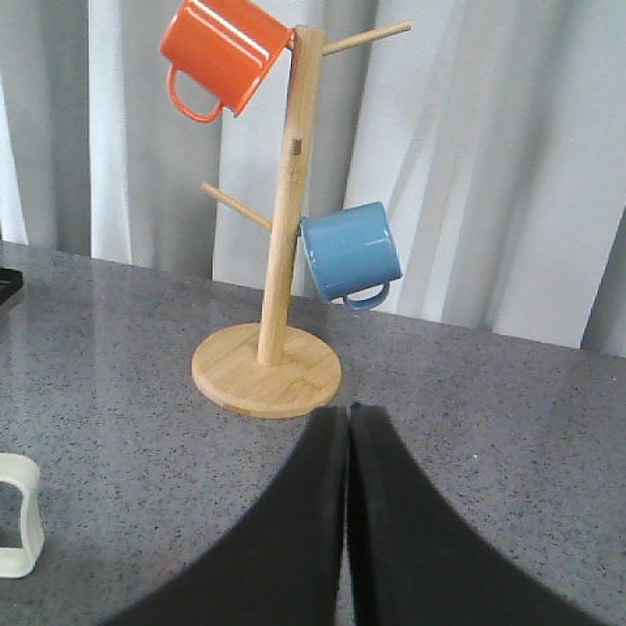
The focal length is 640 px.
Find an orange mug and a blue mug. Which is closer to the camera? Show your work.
Orange mug: pixel (224, 42), depth ≈ 43.0 cm
Blue mug: pixel (348, 244), depth ≈ 49.1 cm
Compare the depths: 43.0 < 49.1
Closer: orange mug
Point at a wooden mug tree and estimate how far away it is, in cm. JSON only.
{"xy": [268, 368], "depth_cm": 55.7}
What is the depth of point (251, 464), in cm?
46.8
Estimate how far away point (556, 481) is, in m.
0.504
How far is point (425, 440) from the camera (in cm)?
52.5
